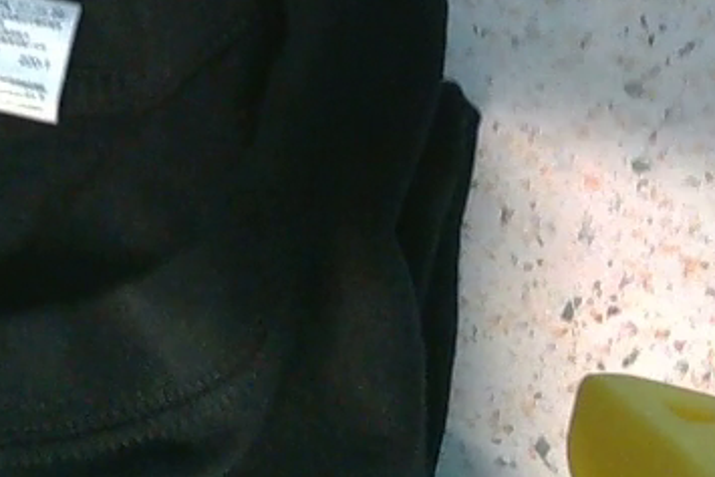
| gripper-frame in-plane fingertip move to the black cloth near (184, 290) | 0.018 metres to the left, 0.040 metres down. |
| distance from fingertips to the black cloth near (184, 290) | 0.086 metres. |
